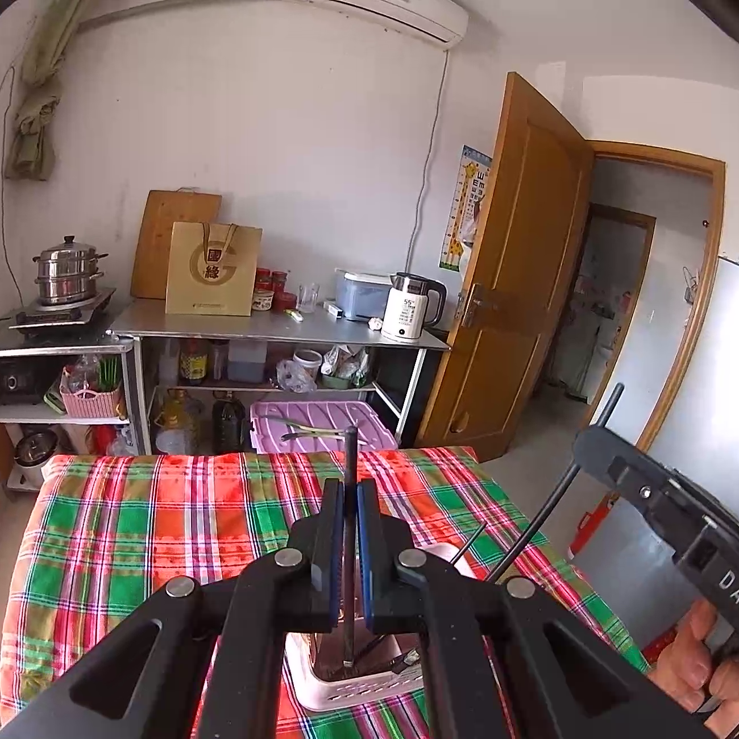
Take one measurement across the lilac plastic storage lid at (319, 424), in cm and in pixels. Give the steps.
True size: about 54.3 cm
Edges: (251, 426), (382, 423)
Apparent size = sqrt((382 - 251)^2 + (426 - 423)^2) = 131 px
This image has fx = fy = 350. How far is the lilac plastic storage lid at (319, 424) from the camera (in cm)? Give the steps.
Distance = focal length * true size / apparent size = 350 * 54.3 / 131 = 145.1 cm
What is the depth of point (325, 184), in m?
1.27
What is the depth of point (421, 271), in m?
1.64
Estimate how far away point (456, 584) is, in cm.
6.8
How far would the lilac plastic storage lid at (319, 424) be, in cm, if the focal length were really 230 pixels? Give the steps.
Distance = focal length * true size / apparent size = 230 * 54.3 / 131 = 95.3 cm
